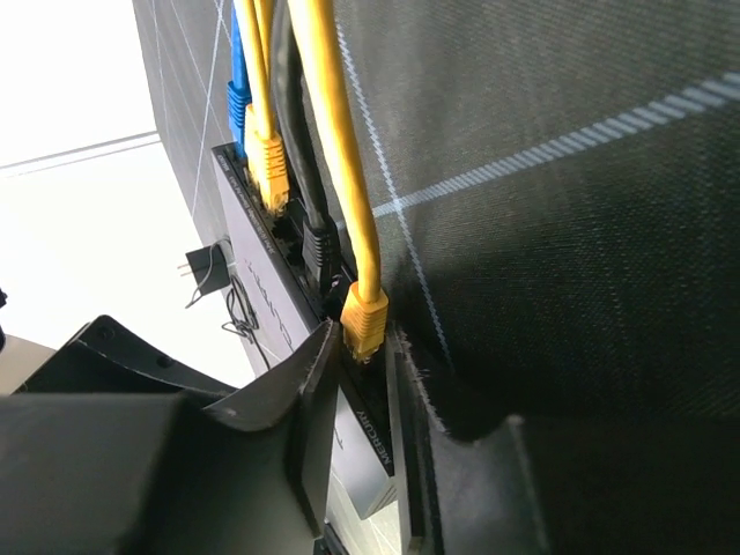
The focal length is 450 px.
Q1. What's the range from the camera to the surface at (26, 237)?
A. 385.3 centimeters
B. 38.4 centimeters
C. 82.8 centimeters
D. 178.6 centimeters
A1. C.

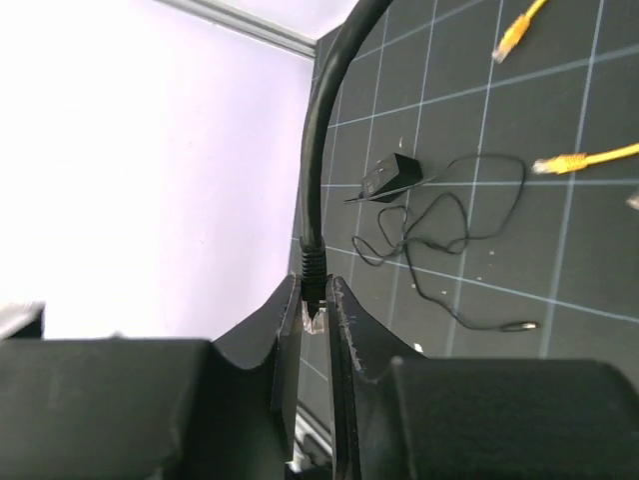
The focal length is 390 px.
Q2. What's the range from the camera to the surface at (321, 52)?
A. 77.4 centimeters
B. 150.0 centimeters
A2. A.

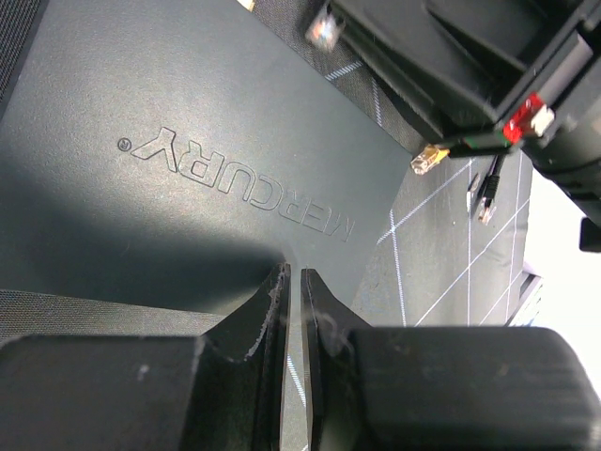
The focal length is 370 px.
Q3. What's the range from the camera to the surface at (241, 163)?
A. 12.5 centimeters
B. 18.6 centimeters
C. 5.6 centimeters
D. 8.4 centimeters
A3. A.

